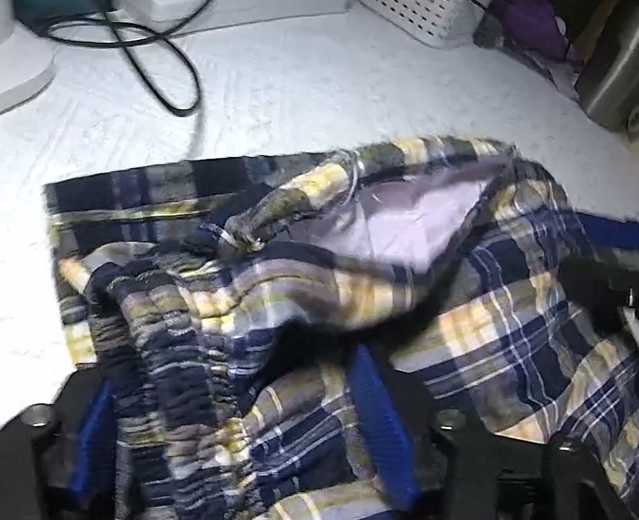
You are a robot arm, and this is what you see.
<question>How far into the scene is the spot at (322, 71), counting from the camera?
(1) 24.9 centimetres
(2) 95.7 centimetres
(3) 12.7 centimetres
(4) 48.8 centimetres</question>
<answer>1</answer>
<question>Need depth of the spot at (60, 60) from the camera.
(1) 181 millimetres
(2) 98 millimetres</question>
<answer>1</answer>
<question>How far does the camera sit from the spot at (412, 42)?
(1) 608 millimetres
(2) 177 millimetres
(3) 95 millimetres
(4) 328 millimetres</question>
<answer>4</answer>
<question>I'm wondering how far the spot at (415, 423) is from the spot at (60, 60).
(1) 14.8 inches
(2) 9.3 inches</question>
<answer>2</answer>
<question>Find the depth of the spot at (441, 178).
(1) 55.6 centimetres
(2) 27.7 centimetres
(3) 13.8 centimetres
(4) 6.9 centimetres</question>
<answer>3</answer>
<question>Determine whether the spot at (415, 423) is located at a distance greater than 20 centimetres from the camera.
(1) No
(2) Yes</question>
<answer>1</answer>
